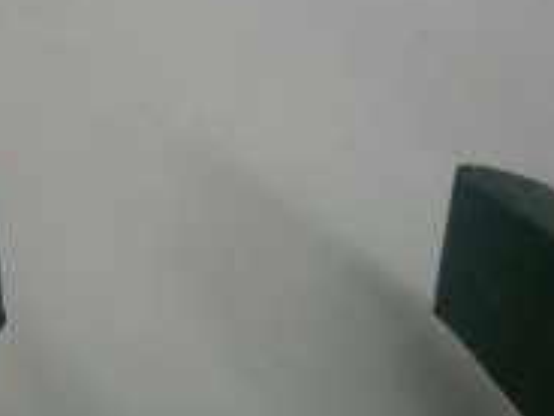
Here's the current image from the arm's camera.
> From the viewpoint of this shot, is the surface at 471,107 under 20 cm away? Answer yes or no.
yes
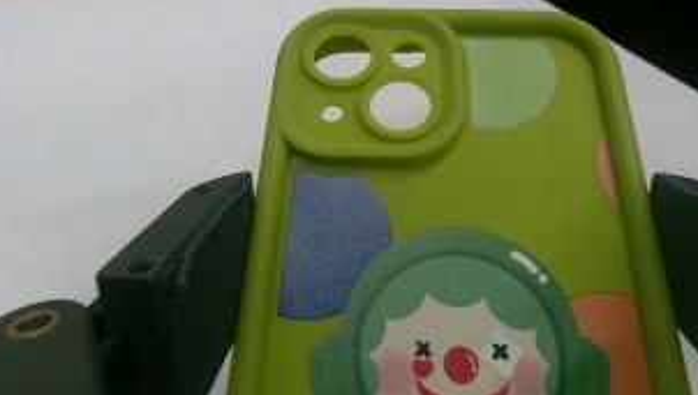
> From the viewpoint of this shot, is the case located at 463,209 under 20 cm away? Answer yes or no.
yes
